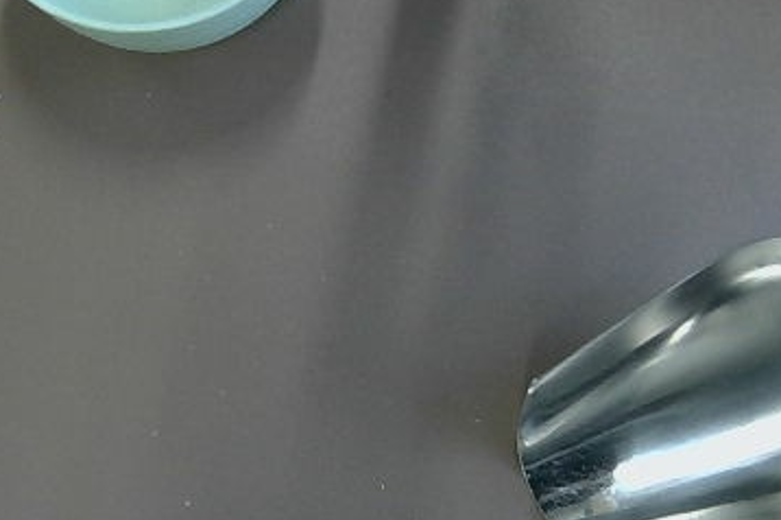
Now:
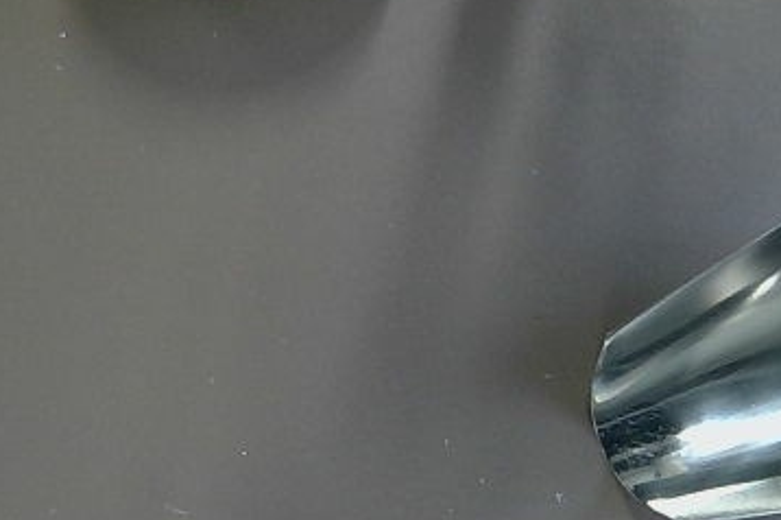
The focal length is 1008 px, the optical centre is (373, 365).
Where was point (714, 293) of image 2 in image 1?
[633, 339]
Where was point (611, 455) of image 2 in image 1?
[539, 495]
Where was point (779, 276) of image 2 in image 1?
[693, 322]
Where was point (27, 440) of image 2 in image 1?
out of view
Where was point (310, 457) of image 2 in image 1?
[253, 505]
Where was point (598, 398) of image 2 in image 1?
[526, 441]
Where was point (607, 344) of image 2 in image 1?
[533, 389]
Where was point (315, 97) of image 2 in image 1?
[248, 155]
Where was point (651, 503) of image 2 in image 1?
out of view
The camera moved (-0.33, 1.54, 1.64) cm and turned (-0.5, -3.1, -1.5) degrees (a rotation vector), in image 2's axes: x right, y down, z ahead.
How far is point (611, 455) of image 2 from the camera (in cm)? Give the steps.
In image 1: (539, 495)
Lens distortion: small
Corrected for the turn = (539, 495) rotated by (0.5, 3.1, 1.5) degrees = (592, 492)
Parallax in y = 492 - 455 = 37 px
Pixels from centre = 492 - 365 = 127 px
Depth = (focal length · move down - pixels from centre · move ahead) / parallax = (1008 · 1.54 - 127 · 1.64) / 37 = (1552.32 - 208.28) / 37 = 1344.04 / 37 = 36.3 cm
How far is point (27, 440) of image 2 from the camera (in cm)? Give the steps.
In image 1: out of view, so can't triangulate
Depth by eye ≈ 38.4 cm
